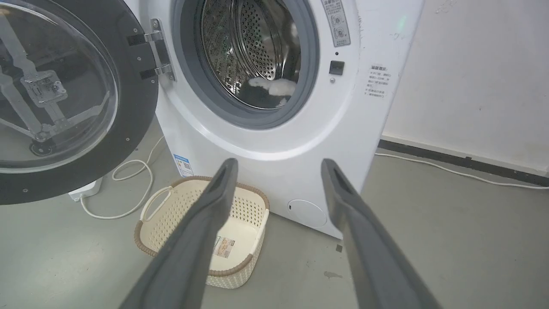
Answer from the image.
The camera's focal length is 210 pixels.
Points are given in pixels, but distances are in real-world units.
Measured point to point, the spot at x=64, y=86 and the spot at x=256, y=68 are 571 mm apart.
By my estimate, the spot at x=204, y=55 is 545 mm from the camera.
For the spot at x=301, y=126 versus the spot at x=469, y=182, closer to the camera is the spot at x=301, y=126.
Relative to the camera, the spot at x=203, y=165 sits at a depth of 684 mm.
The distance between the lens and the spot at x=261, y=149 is 542 mm.
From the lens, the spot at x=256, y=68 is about 798 mm away.
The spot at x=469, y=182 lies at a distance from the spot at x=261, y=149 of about 818 mm.
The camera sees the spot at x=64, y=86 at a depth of 373 mm.
